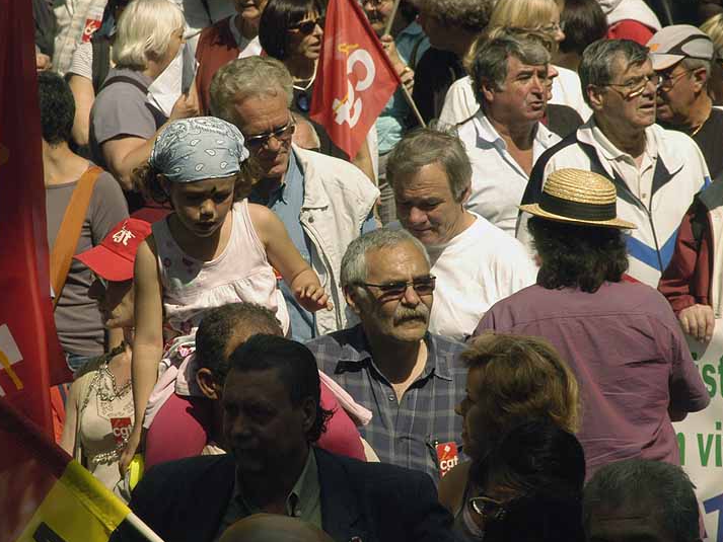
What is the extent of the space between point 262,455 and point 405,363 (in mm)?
3386

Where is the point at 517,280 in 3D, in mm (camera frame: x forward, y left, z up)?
(14220, -616, -36)

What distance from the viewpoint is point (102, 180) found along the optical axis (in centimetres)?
1581

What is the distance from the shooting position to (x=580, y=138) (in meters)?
16.5

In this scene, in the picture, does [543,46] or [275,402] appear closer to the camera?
[275,402]

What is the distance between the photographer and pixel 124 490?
12.4 m

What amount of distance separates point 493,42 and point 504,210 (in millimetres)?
926

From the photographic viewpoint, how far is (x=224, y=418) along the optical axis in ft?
31.8

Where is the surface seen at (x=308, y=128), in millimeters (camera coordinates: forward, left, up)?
(16934, 248, 672)

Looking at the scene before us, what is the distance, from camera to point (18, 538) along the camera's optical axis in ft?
28.8

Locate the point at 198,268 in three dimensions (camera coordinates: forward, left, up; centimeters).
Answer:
(1308, 59, 1)

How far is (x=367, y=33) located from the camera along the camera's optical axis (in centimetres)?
1819

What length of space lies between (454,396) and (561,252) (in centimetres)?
78

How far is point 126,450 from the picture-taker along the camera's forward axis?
41.8 ft

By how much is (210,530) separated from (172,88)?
1086 centimetres

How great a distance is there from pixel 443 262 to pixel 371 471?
481 centimetres

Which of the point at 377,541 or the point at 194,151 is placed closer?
the point at 377,541

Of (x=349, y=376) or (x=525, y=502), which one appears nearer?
(x=525, y=502)

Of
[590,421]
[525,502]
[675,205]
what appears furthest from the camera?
[675,205]

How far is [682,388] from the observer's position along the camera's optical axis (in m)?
13.1

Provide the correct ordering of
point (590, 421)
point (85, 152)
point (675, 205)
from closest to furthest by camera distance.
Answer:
point (590, 421) → point (675, 205) → point (85, 152)

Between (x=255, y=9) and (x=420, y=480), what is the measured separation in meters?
10.3

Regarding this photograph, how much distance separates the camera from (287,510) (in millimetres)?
9461
